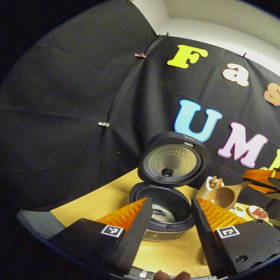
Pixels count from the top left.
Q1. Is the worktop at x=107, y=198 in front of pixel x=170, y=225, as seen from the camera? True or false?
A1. false

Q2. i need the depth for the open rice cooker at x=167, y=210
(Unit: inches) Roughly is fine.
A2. 17 inches

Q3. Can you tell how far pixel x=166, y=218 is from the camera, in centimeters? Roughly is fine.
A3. 38 centimeters

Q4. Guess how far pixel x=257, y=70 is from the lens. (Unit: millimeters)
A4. 553 millimeters

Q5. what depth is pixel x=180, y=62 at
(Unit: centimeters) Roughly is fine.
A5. 84 centimeters

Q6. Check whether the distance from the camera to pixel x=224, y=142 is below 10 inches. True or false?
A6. false

